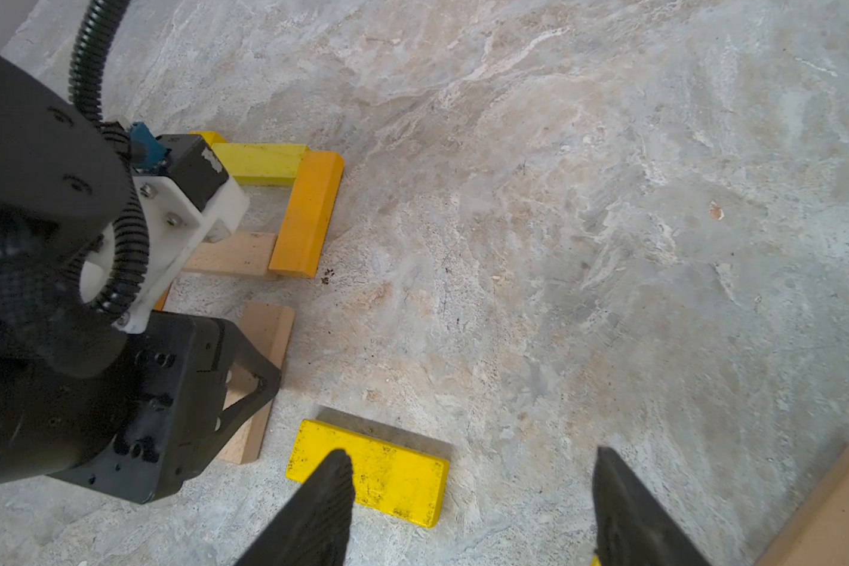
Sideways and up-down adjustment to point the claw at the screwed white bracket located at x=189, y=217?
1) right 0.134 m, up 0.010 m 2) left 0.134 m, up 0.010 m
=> 2
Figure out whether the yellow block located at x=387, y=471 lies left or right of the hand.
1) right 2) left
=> 2
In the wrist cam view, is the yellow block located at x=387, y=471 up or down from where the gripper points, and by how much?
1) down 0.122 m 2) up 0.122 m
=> 1
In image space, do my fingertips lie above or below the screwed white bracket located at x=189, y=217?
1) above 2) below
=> 2
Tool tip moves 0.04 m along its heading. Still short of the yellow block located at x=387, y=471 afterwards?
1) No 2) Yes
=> 2
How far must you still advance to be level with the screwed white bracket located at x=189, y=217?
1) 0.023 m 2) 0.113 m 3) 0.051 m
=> 2
